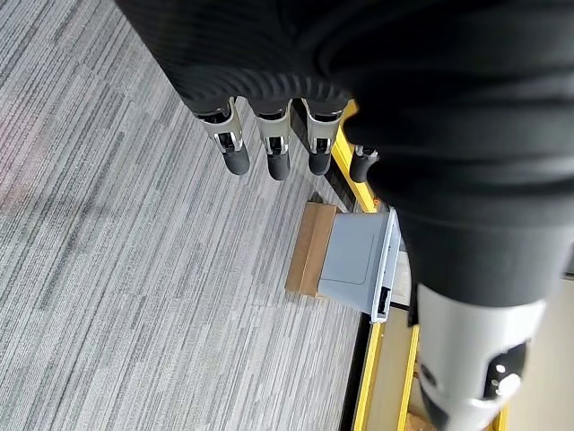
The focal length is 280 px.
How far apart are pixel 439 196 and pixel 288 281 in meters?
0.965

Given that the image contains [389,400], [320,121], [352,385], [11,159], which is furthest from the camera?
[352,385]

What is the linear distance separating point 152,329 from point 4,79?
1.546 feet

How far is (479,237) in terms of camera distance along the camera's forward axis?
0.173ft

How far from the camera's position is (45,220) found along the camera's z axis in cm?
41.9

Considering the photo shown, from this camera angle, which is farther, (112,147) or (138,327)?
(138,327)

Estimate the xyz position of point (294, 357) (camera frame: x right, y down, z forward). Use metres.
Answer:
(0.005, 0.503, 1.120)

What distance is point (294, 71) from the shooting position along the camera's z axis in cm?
7.2

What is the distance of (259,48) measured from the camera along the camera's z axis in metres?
0.068

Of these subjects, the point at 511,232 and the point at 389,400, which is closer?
the point at 511,232

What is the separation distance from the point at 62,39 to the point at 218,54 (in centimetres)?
51.8

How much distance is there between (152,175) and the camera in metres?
0.543

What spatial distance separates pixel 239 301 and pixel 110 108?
0.547 meters

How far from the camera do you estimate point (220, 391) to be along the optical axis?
789 mm

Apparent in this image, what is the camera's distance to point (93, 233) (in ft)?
1.562

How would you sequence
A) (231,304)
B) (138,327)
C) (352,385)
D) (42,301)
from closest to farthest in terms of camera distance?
(42,301) < (138,327) < (231,304) < (352,385)

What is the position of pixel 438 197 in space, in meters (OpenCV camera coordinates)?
(0.027, -0.006, 0.053)

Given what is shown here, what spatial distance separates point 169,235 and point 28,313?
0.248 m

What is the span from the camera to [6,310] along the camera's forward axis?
39.7 centimetres

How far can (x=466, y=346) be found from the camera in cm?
6.4

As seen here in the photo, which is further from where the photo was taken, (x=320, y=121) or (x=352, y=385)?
(x=352, y=385)

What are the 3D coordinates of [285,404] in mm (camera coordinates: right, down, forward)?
(-30, 681, 1111)

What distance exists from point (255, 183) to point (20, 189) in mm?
489
